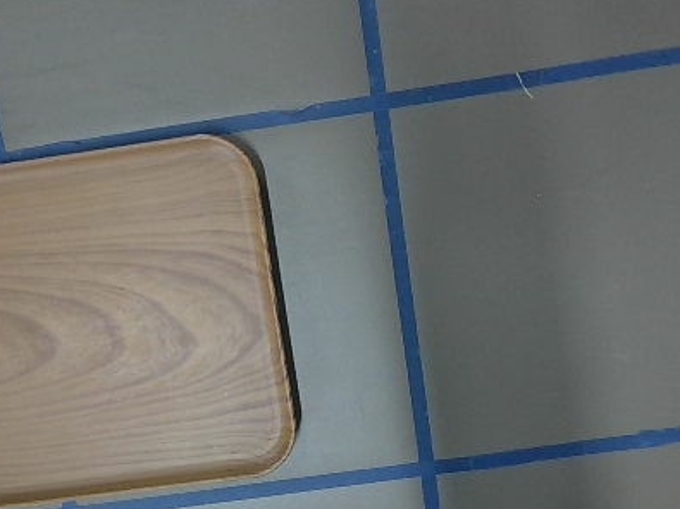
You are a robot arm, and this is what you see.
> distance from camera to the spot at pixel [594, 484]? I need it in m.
~0.528 m.
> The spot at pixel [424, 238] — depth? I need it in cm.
~50.8 cm.
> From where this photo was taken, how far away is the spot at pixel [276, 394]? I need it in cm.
~51.8 cm.
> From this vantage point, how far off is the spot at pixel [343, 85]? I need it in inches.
~19.6 in.
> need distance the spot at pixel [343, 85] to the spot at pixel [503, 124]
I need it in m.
~0.102 m.
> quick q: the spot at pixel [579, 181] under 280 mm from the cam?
No.
